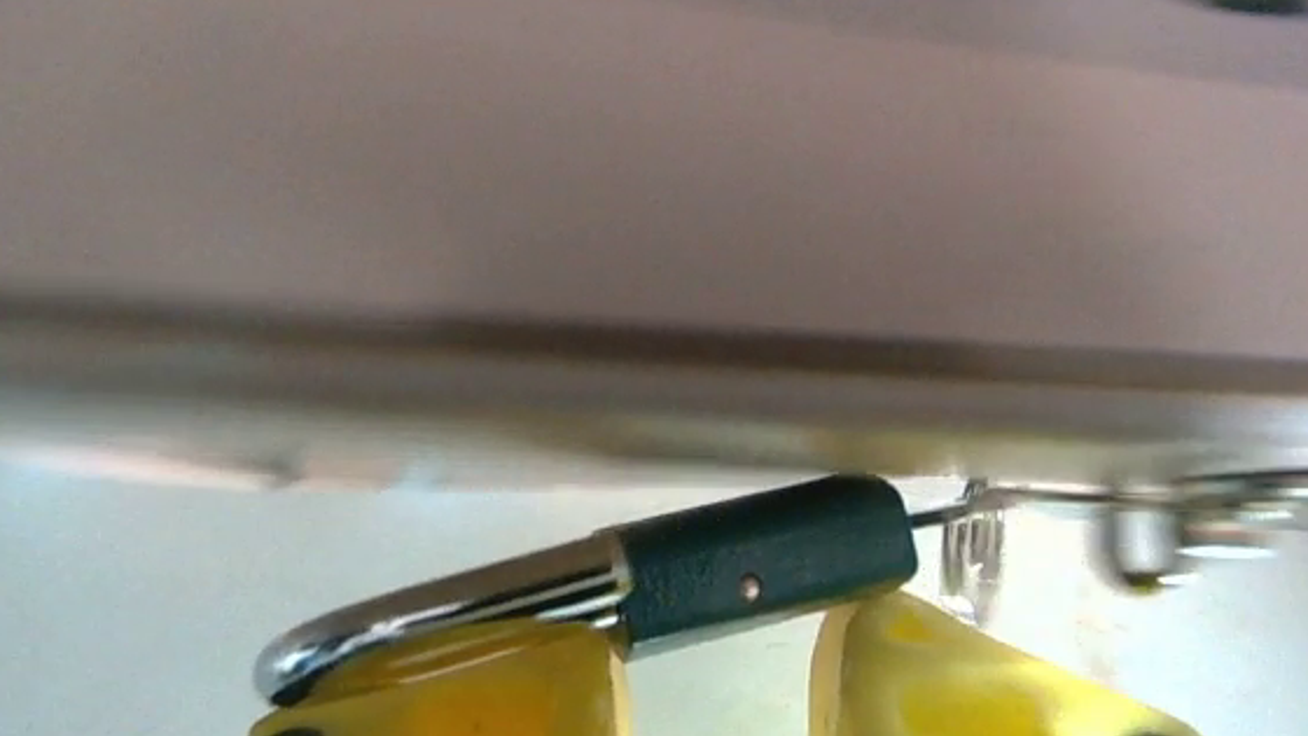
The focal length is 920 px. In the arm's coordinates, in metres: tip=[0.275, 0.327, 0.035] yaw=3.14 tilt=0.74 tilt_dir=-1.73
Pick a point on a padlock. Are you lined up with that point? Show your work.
Padlock: pixel (764, 564)
Where the gripper would land if it went straight down: (725, 634)
Error right in the picture ≈ 0.001 m
Error up in the picture ≈ 0.007 m
Picture right, in the arm's axes = (cos(yaw), sin(yaw)) = (cos(3.14), sin(3.14)) = (-1.000, 0.002)
Picture up, in the arm's axes = (-sin(yaw), cos(yaw)) = (-0.002, -1.000)
Move = error right × picture right + error up × picture up = 0.001 × (-1.000, 0.002) + 0.007 × (-0.002, -1.000) = (-0.001, -0.007) m
Goal = tip + move = (0.275, 0.327) + (-0.001, -0.007) = (0.274, 0.320) m
Length of the move = √((-0.001)² + (-0.007)²) = 0.007 m
Lined up (within 0.02 m)? 0.007 < 0.02, so yes
